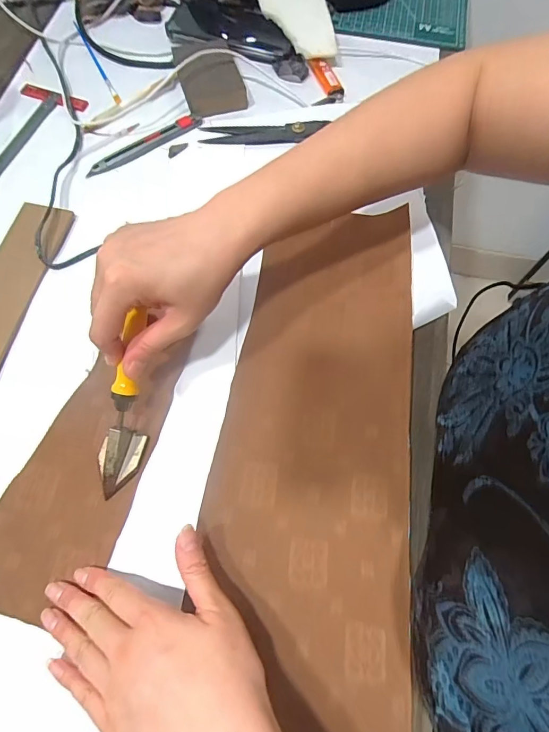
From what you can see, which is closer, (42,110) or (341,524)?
(341,524)

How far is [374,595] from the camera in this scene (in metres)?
0.31

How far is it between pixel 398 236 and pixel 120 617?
0.41m

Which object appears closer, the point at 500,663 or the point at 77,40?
the point at 500,663

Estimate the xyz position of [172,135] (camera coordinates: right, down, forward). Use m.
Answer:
(-0.123, -0.278, 0.490)

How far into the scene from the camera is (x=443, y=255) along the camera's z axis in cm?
42.8

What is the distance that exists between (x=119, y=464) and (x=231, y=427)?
0.312 feet

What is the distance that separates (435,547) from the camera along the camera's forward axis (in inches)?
9.26

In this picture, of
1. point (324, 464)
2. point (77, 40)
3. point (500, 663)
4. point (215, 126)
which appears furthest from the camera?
point (77, 40)

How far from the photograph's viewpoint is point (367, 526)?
32.5cm

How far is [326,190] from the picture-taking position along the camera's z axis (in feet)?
0.97

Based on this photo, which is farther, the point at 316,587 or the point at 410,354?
the point at 410,354

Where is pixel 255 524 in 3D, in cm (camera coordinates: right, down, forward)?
(-1.6, 12.8, 32.7)

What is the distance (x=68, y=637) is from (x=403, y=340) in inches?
13.96

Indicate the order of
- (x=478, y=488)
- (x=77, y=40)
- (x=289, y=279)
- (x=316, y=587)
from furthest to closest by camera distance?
(x=77, y=40) > (x=289, y=279) > (x=316, y=587) > (x=478, y=488)

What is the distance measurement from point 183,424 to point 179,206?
301 mm

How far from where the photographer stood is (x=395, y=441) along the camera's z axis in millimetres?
349

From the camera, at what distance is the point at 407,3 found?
62.6cm

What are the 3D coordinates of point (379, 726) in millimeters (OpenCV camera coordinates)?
(72, 247, 279)

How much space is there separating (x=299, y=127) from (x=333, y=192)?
0.25 metres

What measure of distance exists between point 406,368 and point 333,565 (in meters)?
0.18

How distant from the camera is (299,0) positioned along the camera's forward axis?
53.6cm

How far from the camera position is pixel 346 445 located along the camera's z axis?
352mm
